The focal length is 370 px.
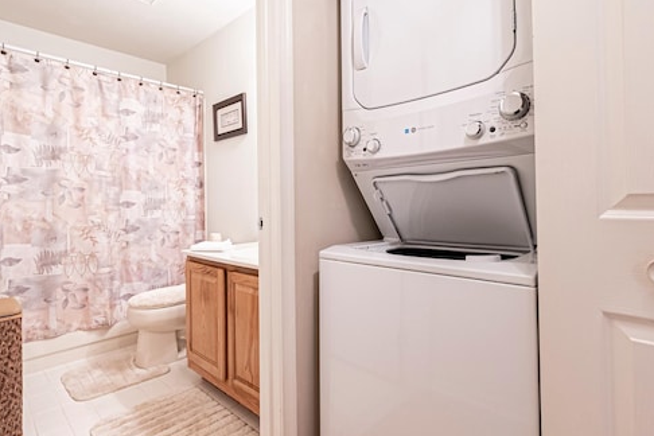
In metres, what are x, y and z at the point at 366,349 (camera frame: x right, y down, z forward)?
(0.12, 0.39, 1.14)

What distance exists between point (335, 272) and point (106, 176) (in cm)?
212

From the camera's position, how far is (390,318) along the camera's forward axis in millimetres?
1065

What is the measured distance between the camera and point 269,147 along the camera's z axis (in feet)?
4.14

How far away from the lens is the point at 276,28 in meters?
1.23

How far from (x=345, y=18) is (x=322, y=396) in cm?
133

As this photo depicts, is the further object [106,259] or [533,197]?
[106,259]

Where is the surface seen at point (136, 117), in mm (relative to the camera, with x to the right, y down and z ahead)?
(-1399, -744, 2704)

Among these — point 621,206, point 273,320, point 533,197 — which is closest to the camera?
point 621,206

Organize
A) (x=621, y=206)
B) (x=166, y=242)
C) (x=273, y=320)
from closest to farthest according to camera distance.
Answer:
(x=621, y=206)
(x=273, y=320)
(x=166, y=242)

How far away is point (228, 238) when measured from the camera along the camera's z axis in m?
2.91

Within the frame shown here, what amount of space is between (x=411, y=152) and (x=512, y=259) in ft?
1.41

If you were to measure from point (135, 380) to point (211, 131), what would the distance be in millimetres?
1845

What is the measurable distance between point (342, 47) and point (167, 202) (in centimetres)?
208

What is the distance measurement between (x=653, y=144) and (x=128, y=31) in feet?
10.9

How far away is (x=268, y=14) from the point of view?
4.07ft

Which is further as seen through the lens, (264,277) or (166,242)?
(166,242)

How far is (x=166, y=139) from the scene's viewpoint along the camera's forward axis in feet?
9.37

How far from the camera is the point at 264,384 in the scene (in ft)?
4.35

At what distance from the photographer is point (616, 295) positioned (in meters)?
0.70

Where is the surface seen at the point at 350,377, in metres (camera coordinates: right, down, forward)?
(0.08, 0.49, 1.18)

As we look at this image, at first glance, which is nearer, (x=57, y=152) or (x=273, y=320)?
(x=273, y=320)

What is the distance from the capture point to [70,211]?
8.03 ft
